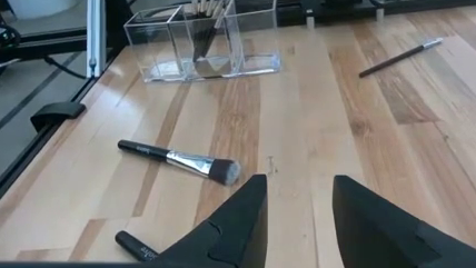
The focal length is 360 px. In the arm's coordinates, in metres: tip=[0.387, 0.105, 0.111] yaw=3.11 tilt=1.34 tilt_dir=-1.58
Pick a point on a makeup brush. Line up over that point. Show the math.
Makeup brush: pixel (218, 169)
Spot straight below the gripper: below the picture
Gap right in the picture: about -0.061 m
Gap up in the picture: about 0.148 m
Picture right, in the arm's axes = (cos(yaw), sin(yaw)) = (cos(3.11), sin(3.11)) = (-1.000, 0.032)
Picture up, in the arm's axes = (-sin(yaw), cos(yaw)) = (-0.032, -1.000)
Move = gap right * picture right + gap up * picture up = -0.061 * (-1.000, 0.032) + 0.148 * (-0.032, -1.000) = (0.056, -0.150) m
Goal = tip + move = (0.387, 0.105) + (0.056, -0.150) = (0.443, -0.045) m
Distance to move = sqrt(0.056^2 + (-0.150)^2) = 0.160 m
Lined up before the move (within 0.02 m)? 0.160 >= 0.02, so no
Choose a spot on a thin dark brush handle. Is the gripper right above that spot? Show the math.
Thin dark brush handle: pixel (151, 151)
Spot straight below the gripper: below the picture
Gap right in the picture: about -0.128 m
Gap up in the picture: about 0.183 m
Picture right, in the arm's axes = (cos(yaw), sin(yaw)) = (cos(3.11), sin(3.11)) = (-1.000, 0.032)
Picture up, in the arm's axes = (-sin(yaw), cos(yaw)) = (-0.032, -1.000)
Move = gap right * picture right + gap up * picture up = -0.128 * (-1.000, 0.032) + 0.183 * (-0.032, -1.000) = (0.122, -0.187) m
Goal = tip + move = (0.387, 0.105) + (0.122, -0.187) = (0.509, -0.082) m
Distance to move = sqrt(0.122^2 + (-0.187)^2) = 0.223 m
Lined up (within 0.02 m)? 0.223 >= 0.02, so no
